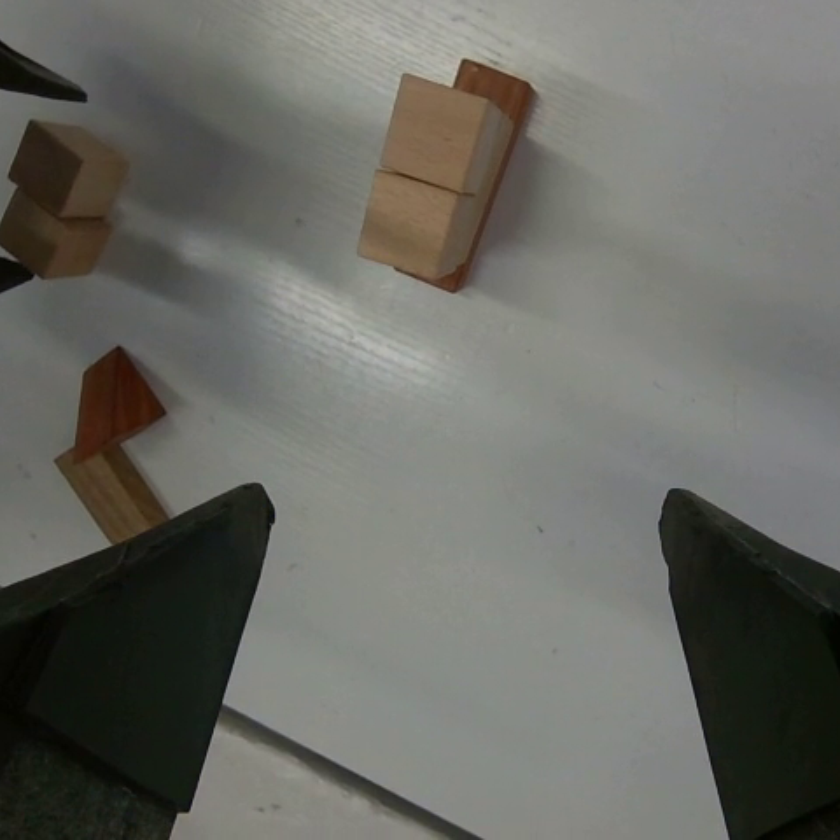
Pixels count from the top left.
1. Compared with the jaws, is the tan cube @ [65, 167] on the left or the right? Tell me briefly.
Left for the tan cube @ [65, 167].
2. What lateral offset do the fingertips have to make up to be aligned with the tan wood block @ [447, 130]? Answer in a sentence.
It comes to 0.009 m to the left.
3. How much distance separates the camera from the tan wood block @ [447, 130]? Tell me briefly.
Estimated at 0.221 m.
